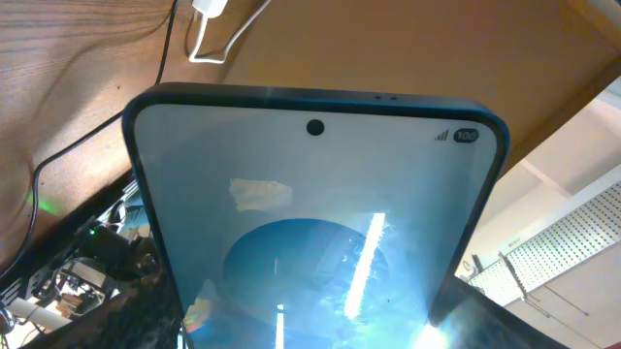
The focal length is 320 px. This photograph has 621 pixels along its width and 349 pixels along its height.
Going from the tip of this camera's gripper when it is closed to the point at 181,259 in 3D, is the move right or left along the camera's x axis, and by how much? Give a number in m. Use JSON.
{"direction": "left", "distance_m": 0.033}

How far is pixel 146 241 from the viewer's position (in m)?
0.51

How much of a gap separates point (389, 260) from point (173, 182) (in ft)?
0.19

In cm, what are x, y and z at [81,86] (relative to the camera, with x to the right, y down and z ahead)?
(-23.1, -8.9, 31.5)

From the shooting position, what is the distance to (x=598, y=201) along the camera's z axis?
2177 mm

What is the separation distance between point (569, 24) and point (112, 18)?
2.644 ft

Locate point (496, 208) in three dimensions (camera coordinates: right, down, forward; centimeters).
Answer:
(158.1, 29.2, 267.2)

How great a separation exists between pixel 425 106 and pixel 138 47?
404 mm

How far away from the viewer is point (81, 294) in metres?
0.48

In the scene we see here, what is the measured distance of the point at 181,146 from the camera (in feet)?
0.23

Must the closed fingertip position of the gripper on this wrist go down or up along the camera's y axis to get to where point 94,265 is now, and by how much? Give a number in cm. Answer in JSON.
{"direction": "down", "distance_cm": 10.5}

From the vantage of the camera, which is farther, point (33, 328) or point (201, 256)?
point (33, 328)

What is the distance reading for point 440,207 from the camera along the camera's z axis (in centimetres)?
7.4

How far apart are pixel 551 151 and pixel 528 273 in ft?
3.25

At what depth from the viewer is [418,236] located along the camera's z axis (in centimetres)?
7.9

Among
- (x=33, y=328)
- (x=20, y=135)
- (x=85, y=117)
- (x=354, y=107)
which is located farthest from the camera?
(x=33, y=328)

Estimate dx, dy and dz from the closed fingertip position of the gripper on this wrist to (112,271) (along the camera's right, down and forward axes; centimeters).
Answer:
(-30.3, 11.5, 38.2)

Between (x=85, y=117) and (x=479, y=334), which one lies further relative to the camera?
(x=85, y=117)

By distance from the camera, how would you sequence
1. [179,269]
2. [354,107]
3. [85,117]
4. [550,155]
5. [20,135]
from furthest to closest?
[550,155]
[85,117]
[20,135]
[179,269]
[354,107]

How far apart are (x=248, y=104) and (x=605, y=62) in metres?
0.89

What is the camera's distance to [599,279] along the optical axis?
7.393ft

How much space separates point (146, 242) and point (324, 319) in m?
0.51

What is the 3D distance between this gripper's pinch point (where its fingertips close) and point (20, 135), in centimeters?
32.3

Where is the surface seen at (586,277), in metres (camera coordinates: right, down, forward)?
(2.005, 0.750, 2.269)

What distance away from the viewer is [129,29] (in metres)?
0.33

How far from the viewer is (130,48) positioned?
1.170ft

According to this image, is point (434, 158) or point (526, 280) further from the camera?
point (526, 280)
